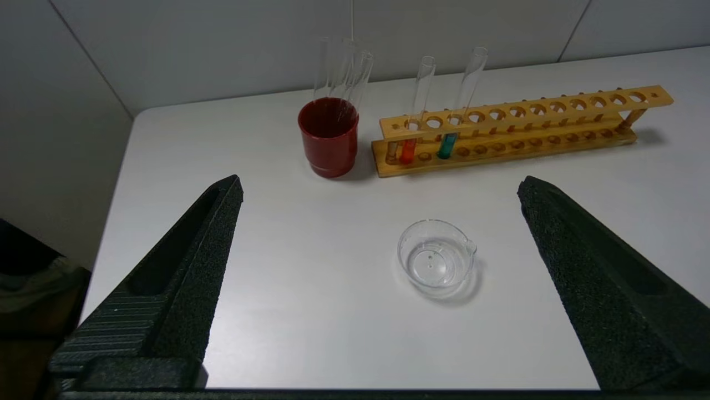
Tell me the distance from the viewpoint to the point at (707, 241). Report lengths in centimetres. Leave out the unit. 46.1
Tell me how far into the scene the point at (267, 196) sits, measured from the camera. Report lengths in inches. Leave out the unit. 20.3
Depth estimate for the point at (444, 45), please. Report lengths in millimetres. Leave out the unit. 628
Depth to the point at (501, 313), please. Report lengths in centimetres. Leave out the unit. 41.6
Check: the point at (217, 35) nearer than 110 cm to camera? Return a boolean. true
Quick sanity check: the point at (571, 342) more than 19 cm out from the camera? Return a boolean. true
